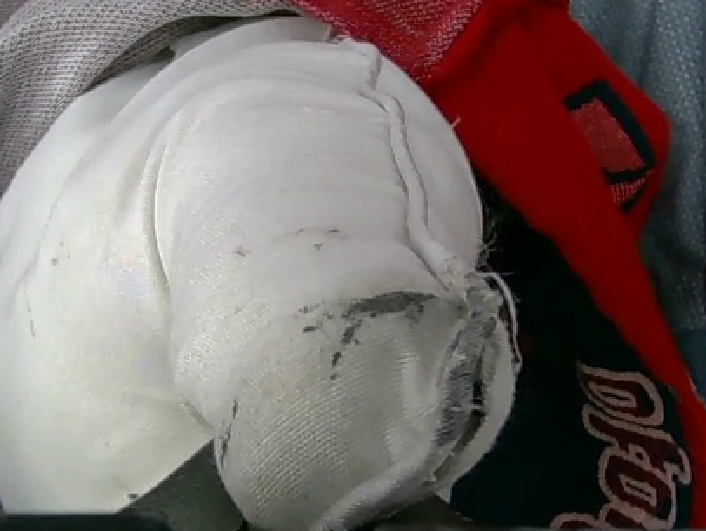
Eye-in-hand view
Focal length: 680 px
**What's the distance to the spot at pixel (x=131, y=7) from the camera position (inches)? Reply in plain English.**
The scene depth at the spot at pixel (x=131, y=7) is 7.1 in.

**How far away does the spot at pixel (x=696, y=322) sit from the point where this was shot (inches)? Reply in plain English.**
The spot at pixel (x=696, y=322) is at a depth of 10.8 in.

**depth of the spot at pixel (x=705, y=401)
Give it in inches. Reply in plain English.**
The spot at pixel (x=705, y=401) sits 11.0 in from the camera.

